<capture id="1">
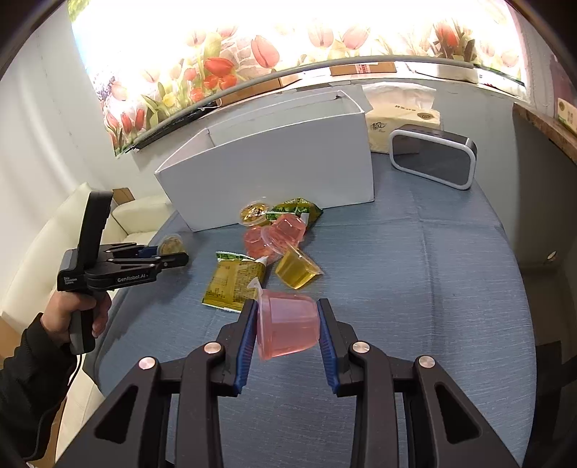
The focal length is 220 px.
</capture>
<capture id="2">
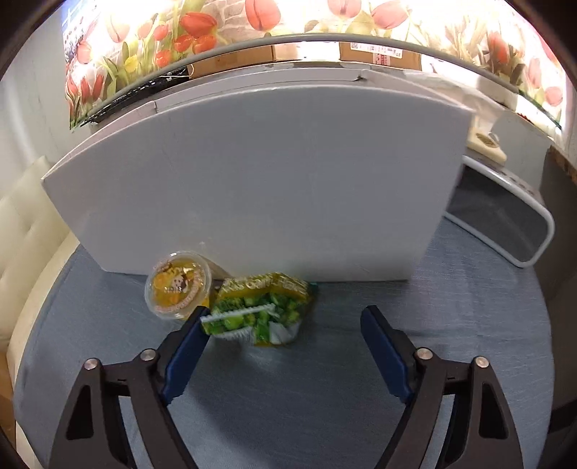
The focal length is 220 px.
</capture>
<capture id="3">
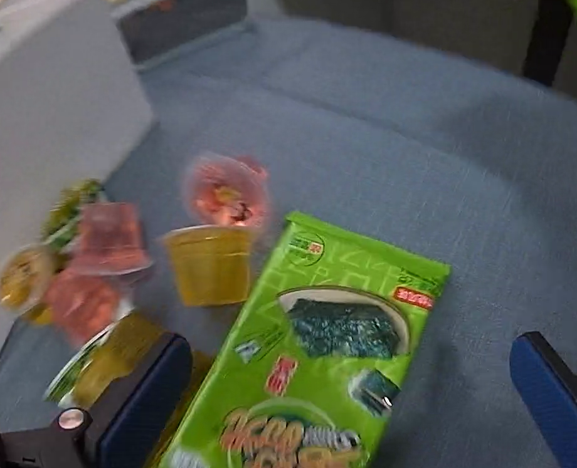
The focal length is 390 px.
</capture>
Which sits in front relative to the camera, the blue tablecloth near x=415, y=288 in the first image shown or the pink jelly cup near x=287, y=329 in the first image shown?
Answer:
pink jelly cup
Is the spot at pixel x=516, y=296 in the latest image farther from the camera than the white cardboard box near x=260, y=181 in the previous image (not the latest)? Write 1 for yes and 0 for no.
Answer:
1
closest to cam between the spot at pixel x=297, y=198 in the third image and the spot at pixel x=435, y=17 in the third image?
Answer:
spot at pixel x=297, y=198 in the third image
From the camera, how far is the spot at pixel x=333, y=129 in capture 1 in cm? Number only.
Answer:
20.7
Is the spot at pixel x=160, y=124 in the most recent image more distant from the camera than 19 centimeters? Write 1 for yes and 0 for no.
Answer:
1
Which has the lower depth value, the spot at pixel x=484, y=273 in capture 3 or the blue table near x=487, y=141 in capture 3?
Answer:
spot at pixel x=484, y=273 in capture 3
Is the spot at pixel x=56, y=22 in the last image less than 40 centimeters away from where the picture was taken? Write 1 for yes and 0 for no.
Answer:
1
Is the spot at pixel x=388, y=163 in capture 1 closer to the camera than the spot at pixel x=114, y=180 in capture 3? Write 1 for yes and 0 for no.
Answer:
0
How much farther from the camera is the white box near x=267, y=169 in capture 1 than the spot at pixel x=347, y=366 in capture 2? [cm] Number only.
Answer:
14.2
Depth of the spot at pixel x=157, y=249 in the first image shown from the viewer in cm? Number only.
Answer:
27.9
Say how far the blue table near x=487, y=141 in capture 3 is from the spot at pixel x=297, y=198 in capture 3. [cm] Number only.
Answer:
12.2
